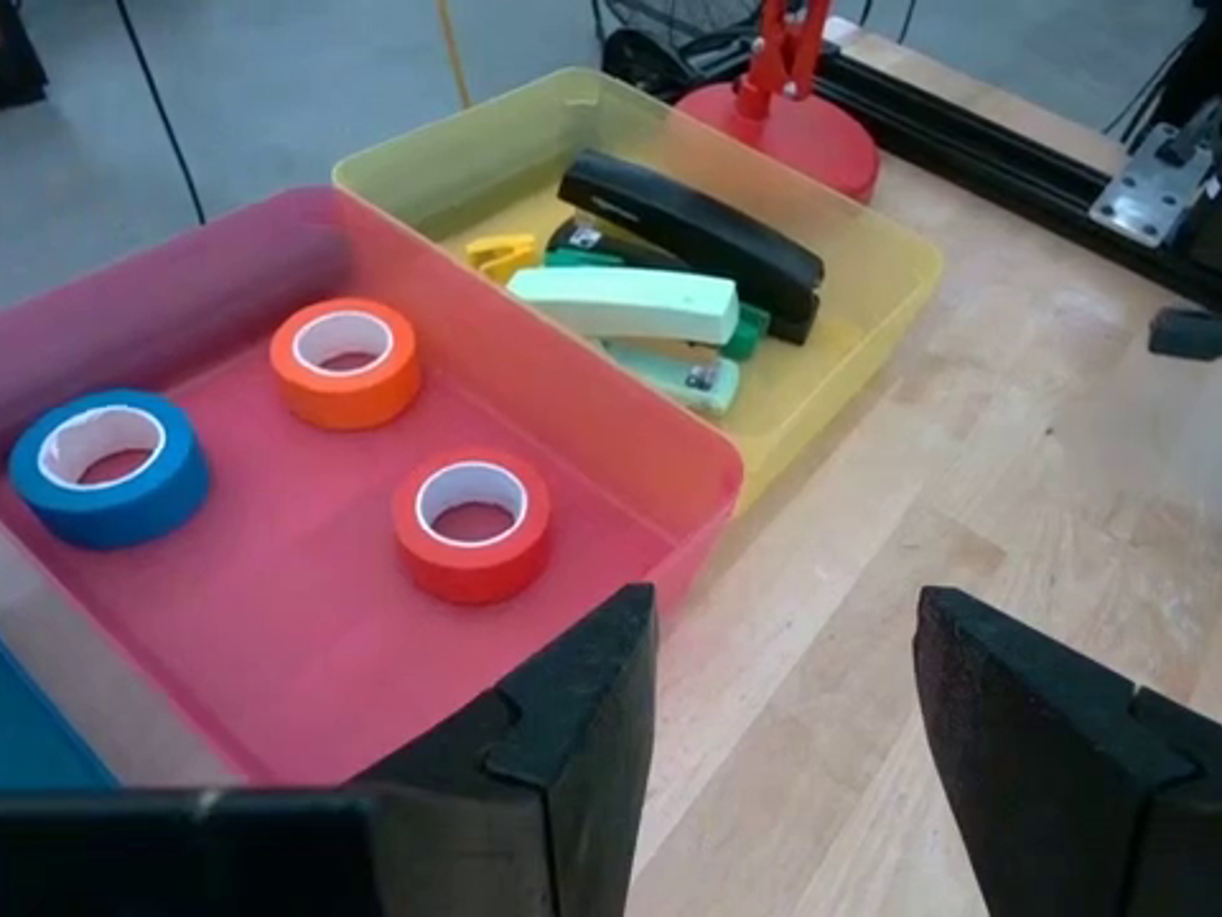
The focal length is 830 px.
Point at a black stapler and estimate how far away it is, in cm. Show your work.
Position in the image: (673, 215)
Edges: (580, 156), (815, 308)
Size in pixels = √((815 − 580)² + (308 − 156)²) = 280 px
Real size ≈ 14.9 cm
Depth = focal length × real size ÷ size in pixels = 830 × 14.9 ÷ 280 = 44.2 cm
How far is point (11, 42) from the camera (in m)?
2.143
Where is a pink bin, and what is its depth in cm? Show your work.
Position in the image: (316, 663)
Edges: (118, 642), (482, 282)
Size in pixels = √((482 − 118)² + (642 − 282)²) = 512 px
Real size ≈ 19.5 cm
Depth = focal length × real size ÷ size in pixels = 830 × 19.5 ÷ 512 = 31.6 cm
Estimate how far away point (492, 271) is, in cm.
43.8
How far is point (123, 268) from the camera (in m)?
0.330
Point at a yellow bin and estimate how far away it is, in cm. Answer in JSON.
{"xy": [462, 177], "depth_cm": 45.8}
